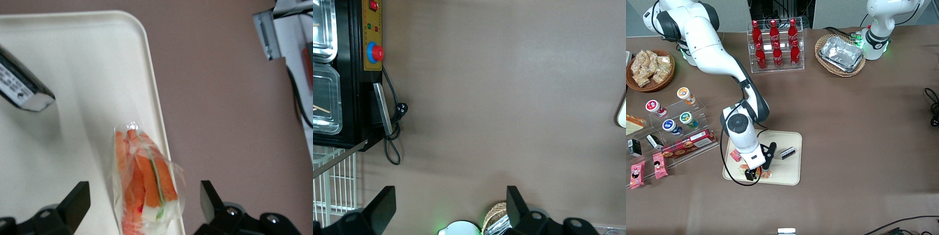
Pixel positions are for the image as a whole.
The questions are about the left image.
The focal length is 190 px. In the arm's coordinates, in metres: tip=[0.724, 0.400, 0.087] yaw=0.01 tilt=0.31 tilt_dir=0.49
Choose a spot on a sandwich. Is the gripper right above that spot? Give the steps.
Sandwich: pixel (144, 184)
Where the gripper would land: (146, 182)
Error right in the image: about -0.002 m
Error up in the image: about 0.001 m
Image right, in the arm's axes = (cos(yaw), sin(yaw)) = (cos(0.01), sin(0.01)) = (1.000, 0.010)
Image up, in the arm's axes = (-sin(yaw), cos(yaw)) = (-0.010, 1.000)
Move = error right * image right + error up * image up = -0.002 * (1.000, 0.010) + 0.001 * (-0.010, 1.000) = (-0.002, 0.001) m
Target = tip + move = (0.724, 0.400) + (-0.002, 0.001) = (0.722, 0.401) m
Length of the move = sqrt((-0.002)^2 + 0.001^2) = 0.002 m
Lined up (within 0.02 m)? 0.002 < 0.02, so yes
